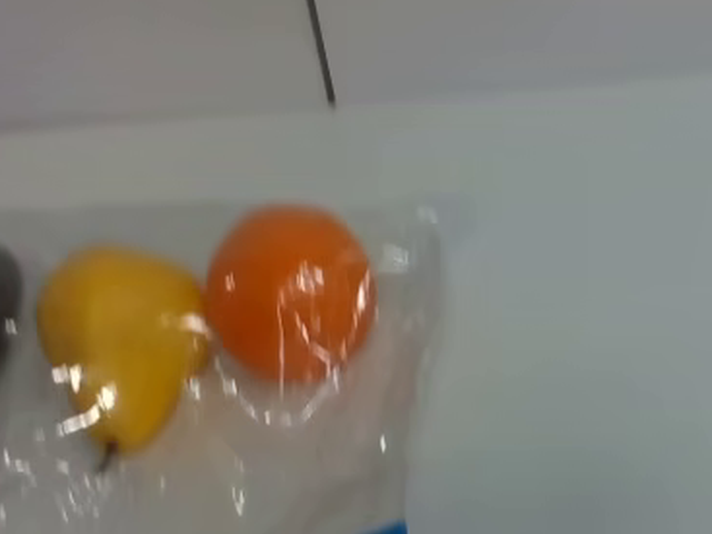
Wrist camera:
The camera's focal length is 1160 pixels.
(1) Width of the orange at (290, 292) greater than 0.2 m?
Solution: no
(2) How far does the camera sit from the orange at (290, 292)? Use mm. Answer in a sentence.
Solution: Seen from the camera, the orange at (290, 292) lies at a depth of 501 mm.
